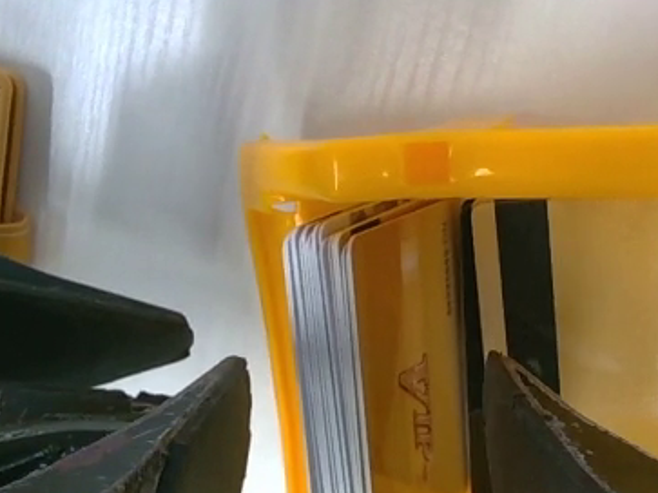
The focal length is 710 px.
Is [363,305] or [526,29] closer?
[363,305]

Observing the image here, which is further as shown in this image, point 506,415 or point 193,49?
point 193,49

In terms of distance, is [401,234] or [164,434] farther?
[401,234]

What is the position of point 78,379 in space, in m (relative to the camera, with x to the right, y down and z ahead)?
(-0.064, 0.034, 0.185)

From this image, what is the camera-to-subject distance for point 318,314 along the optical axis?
0.415 ft

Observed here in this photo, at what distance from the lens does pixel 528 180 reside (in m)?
0.11

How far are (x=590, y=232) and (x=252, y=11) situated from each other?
0.10 meters

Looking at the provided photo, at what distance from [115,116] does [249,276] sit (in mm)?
60

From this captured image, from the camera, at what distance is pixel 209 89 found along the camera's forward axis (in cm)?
20.1

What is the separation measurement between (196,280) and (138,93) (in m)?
0.06

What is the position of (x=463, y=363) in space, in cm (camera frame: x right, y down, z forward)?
(3.3, 2.9, 17.4)

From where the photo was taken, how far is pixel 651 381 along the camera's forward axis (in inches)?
6.83

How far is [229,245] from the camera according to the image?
0.21 m

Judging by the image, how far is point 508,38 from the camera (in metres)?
0.17

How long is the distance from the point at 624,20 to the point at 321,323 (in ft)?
0.34

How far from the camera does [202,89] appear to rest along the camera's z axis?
201 mm

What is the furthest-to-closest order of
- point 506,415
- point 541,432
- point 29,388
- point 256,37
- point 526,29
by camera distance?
point 256,37, point 526,29, point 29,388, point 506,415, point 541,432

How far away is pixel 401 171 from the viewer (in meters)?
0.11

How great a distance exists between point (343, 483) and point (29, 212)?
149mm

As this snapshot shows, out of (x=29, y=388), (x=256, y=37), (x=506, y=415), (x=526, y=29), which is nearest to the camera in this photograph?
(x=506, y=415)

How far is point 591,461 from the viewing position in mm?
87

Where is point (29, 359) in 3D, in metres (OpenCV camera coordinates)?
(-0.072, 0.027, 0.175)

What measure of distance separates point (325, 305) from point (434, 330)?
0.04m
